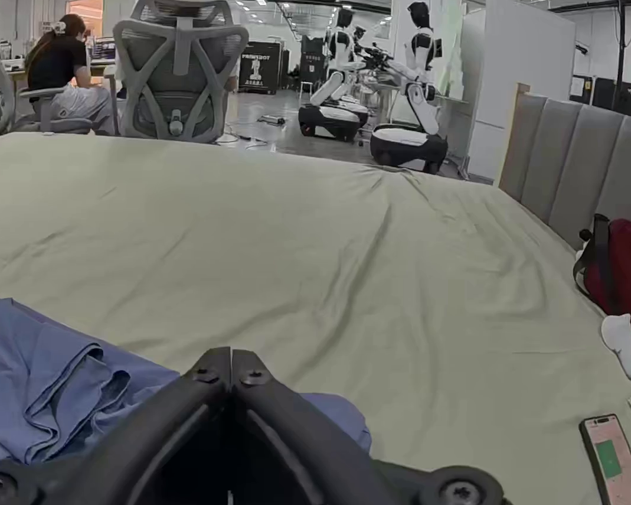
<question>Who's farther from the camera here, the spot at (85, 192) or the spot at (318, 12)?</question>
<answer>the spot at (318, 12)</answer>
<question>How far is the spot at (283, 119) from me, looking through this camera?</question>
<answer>4.262 m</answer>
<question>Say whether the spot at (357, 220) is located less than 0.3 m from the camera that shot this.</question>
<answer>no</answer>
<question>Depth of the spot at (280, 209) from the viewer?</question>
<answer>0.672 m</answer>
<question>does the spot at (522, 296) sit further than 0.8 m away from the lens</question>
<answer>no</answer>
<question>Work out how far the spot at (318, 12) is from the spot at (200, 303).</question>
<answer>8.084 m</answer>
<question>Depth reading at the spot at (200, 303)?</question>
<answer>0.390 m</answer>
